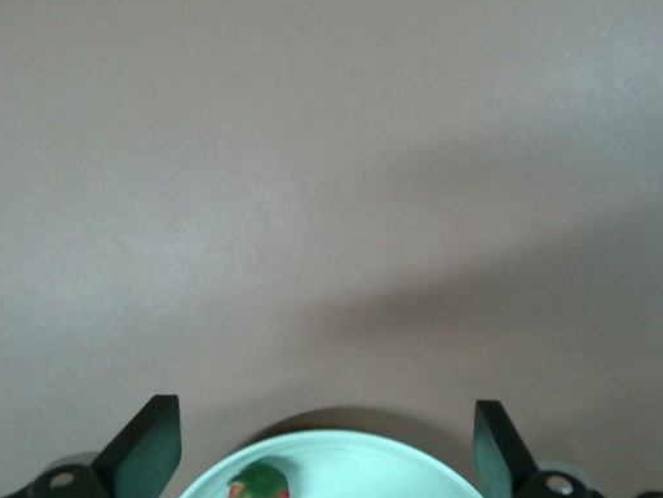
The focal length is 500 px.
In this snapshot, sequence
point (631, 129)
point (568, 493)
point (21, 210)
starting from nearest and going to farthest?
point (568, 493), point (631, 129), point (21, 210)

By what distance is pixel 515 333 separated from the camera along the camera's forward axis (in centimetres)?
26.1

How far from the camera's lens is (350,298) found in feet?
0.873

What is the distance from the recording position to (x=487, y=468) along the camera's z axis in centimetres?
13.3

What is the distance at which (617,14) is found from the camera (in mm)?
243

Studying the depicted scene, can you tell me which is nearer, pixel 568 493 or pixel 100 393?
pixel 568 493

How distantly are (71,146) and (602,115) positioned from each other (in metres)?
0.278

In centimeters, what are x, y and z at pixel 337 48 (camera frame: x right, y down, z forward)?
(0.4, -10.3, 25.6)

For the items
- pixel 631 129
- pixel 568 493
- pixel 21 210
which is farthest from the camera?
pixel 21 210

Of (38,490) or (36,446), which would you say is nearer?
(38,490)

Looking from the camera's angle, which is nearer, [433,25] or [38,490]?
[38,490]

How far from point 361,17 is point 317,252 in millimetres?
123

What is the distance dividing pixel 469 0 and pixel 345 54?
0.227 ft

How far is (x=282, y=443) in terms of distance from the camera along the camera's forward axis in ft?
0.833

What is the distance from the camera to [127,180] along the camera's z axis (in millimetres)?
270

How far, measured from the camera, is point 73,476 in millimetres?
109

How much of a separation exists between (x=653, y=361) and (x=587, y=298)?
5.0 cm

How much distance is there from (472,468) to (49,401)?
0.234 meters

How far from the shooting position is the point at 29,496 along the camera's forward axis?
104 millimetres

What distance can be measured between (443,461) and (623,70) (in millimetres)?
226

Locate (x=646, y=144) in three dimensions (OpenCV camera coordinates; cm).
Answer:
(16.3, -5.4, 24.8)

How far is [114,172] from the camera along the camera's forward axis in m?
0.270

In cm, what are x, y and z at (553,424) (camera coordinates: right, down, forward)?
(11.9, 9.4, 26.3)
